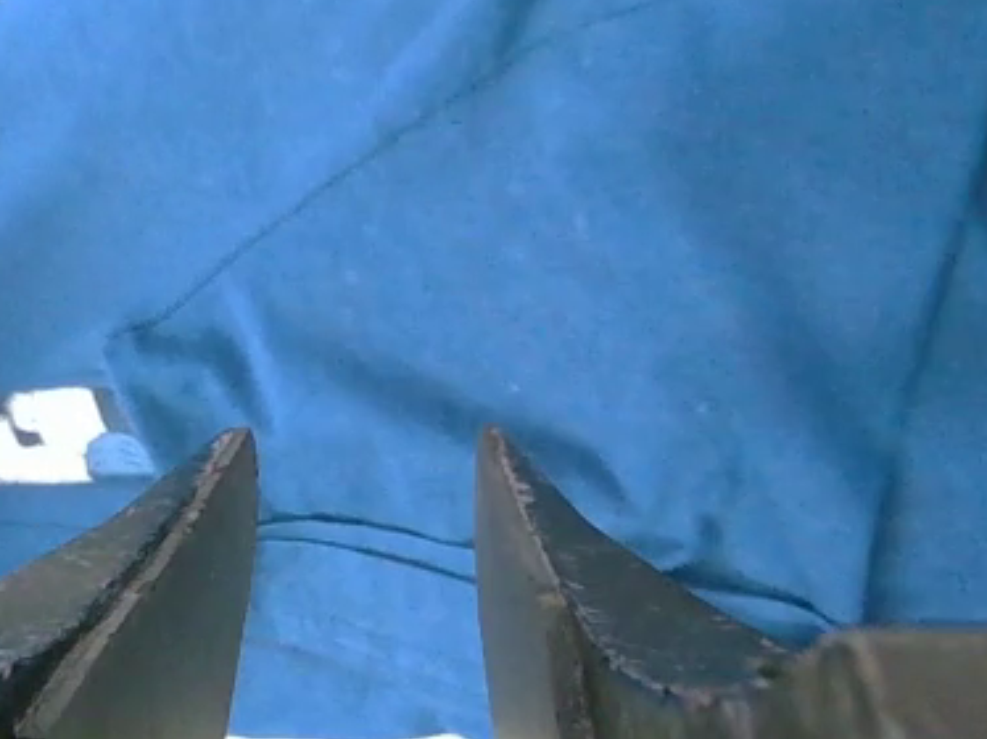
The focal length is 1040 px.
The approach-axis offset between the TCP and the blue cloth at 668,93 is four inches.
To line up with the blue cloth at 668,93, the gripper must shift right.
